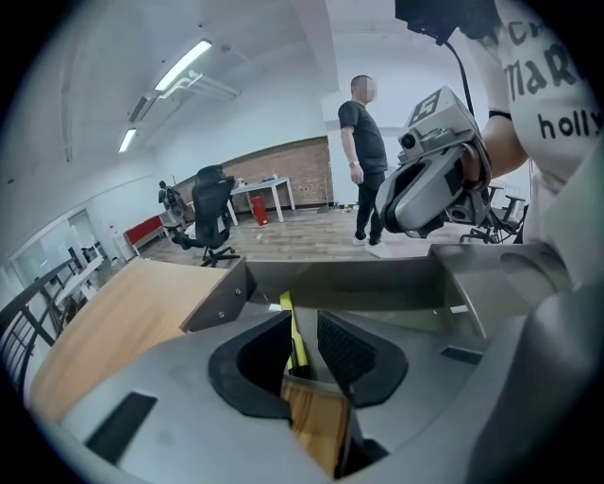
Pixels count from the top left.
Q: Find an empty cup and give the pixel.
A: I'd need a view that shows the empty cup, and this one doesn't.
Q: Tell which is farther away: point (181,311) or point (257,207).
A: Point (257,207) sits farther back.
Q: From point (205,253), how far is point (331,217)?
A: Estimated: 6.6 feet.
